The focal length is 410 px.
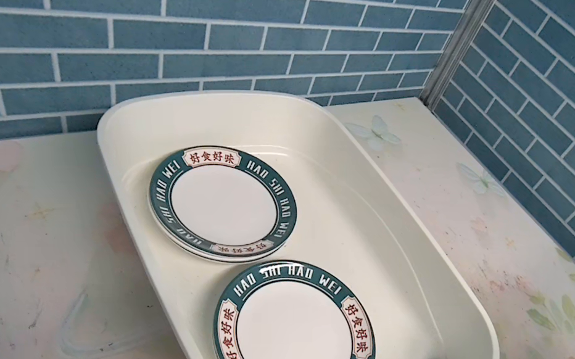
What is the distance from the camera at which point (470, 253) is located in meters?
0.656

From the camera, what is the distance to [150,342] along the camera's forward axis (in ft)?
1.377

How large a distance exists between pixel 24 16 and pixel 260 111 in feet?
0.887

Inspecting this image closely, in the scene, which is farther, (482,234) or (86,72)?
(482,234)

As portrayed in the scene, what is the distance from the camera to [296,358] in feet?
1.401

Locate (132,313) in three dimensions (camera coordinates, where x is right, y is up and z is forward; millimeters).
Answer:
(-160, -133, 437)

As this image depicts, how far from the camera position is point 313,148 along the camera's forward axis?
0.650 m

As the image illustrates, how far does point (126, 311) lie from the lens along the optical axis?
1.433 feet

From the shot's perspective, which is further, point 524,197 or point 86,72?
point 524,197

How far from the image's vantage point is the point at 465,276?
61.5cm

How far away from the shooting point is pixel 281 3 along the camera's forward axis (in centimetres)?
67.4

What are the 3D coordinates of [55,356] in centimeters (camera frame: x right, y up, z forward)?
(-21.3, -15.5, 38.8)

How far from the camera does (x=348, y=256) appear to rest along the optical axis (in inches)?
22.13

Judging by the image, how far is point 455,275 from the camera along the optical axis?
0.477 m

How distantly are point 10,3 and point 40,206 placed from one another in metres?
0.193

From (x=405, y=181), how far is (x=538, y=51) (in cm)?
37.6

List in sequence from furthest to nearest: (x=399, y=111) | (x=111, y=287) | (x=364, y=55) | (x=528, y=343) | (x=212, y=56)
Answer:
1. (x=399, y=111)
2. (x=364, y=55)
3. (x=212, y=56)
4. (x=528, y=343)
5. (x=111, y=287)

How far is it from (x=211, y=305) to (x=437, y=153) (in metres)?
0.578

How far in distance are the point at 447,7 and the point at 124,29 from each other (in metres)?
0.613

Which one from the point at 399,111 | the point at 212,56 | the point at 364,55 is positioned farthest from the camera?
the point at 399,111

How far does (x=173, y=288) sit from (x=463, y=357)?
0.344m

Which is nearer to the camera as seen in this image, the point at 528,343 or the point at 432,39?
the point at 528,343

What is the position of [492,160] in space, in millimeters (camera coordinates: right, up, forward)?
(468, 37, 927)
